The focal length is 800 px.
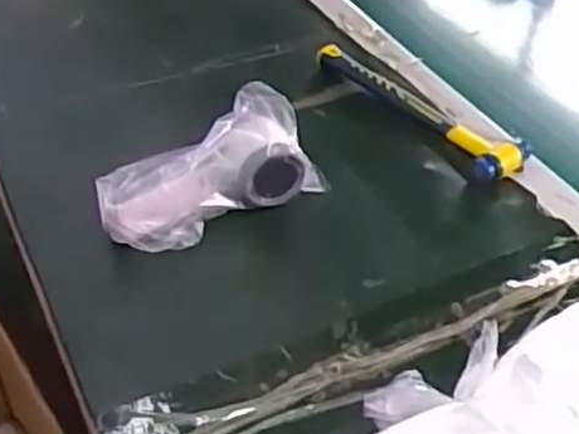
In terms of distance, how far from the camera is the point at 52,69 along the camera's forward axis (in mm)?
823

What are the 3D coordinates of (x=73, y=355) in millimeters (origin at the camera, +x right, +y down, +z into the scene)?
(-148, 95, 543)

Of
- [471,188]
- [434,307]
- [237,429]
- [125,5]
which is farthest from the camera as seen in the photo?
[125,5]

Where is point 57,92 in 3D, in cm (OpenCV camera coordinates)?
(-23.1, -12.4, 79.2)

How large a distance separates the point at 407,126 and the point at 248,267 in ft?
0.722

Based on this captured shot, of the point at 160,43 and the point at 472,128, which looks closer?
the point at 472,128

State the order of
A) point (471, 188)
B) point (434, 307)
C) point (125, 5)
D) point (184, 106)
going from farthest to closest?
point (125, 5)
point (184, 106)
point (471, 188)
point (434, 307)

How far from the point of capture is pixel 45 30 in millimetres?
884

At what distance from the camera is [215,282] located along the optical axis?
62.1 cm

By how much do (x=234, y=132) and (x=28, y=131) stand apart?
23.7 cm

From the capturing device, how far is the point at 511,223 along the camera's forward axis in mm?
662

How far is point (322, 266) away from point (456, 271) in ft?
0.341

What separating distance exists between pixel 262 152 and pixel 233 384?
193 mm

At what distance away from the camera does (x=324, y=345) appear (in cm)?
55.9

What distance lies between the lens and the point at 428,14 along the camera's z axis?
265.6 cm

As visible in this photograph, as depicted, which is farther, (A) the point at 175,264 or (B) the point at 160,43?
(B) the point at 160,43

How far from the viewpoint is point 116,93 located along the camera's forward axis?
2.583 feet

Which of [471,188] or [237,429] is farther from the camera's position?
[471,188]

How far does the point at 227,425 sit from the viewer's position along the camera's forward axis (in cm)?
50.5

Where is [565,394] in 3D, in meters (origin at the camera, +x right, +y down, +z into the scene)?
(0.155, 0.100, 0.450)

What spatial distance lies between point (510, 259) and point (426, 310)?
91 millimetres

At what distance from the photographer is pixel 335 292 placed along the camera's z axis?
0.608 metres

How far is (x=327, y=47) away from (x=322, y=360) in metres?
0.389
